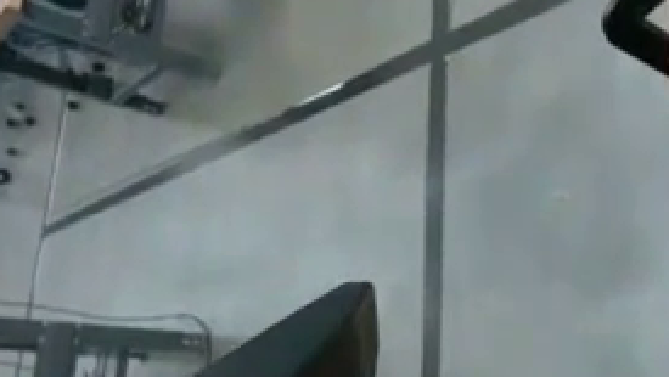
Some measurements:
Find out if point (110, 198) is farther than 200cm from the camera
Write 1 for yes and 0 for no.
1

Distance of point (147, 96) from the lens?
407.0cm

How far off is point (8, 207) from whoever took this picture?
574.1cm

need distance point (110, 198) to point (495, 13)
276.4cm

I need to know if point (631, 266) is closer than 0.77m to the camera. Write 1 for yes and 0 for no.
0

